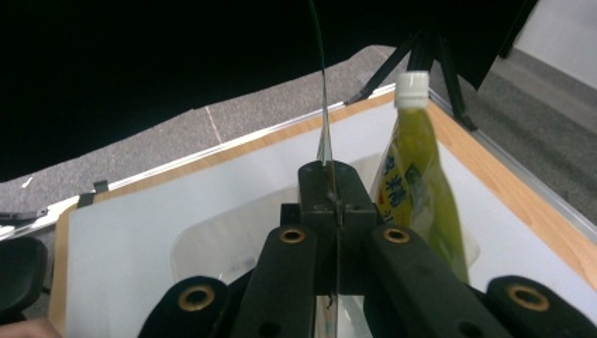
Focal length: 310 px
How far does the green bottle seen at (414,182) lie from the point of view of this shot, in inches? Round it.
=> 7 inches
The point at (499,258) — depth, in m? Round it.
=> 0.33 metres
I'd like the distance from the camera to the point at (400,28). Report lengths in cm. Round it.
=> 144 centimetres
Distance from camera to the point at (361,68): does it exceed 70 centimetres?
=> yes
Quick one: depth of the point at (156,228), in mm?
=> 380 millimetres
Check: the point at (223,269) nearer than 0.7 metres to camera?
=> yes
